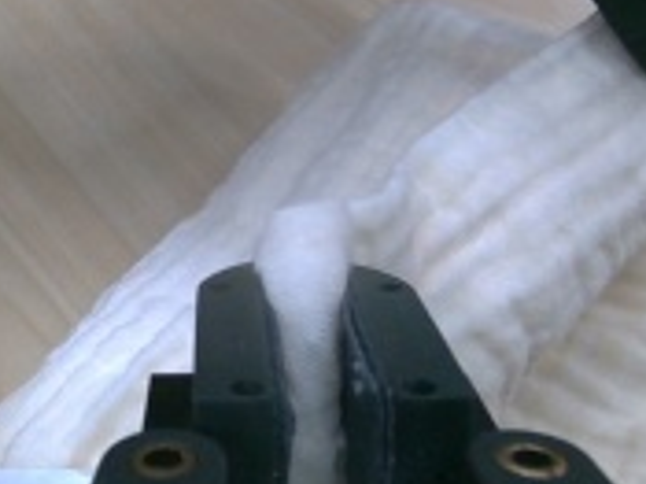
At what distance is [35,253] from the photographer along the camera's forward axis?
19.2 cm

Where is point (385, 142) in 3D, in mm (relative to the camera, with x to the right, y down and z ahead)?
(14, -23, 190)

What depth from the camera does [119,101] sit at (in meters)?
0.22

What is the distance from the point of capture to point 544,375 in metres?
0.16

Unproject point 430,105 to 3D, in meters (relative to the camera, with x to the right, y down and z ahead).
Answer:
(0.025, -0.032, 0.196)

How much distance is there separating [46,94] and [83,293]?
7.4 cm

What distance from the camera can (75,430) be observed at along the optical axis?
0.15 meters

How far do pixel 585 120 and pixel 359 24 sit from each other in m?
0.11

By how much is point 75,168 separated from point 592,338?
132 mm

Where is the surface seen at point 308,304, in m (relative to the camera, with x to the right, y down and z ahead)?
(-0.002, 0.008, 0.103)

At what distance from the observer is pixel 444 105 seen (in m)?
0.20

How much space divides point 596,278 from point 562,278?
10 mm

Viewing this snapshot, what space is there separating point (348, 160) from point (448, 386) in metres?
0.12

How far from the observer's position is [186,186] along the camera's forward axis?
0.20 m

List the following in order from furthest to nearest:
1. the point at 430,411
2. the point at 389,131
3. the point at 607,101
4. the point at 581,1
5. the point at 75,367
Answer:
the point at 581,1 → the point at 389,131 → the point at 75,367 → the point at 607,101 → the point at 430,411

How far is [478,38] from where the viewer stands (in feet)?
0.69

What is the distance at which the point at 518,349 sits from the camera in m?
0.13

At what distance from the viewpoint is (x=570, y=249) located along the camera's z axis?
0.13m

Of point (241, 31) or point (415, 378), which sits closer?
point (415, 378)

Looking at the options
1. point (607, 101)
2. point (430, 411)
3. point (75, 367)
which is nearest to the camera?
point (430, 411)

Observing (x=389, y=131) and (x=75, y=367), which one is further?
(x=389, y=131)
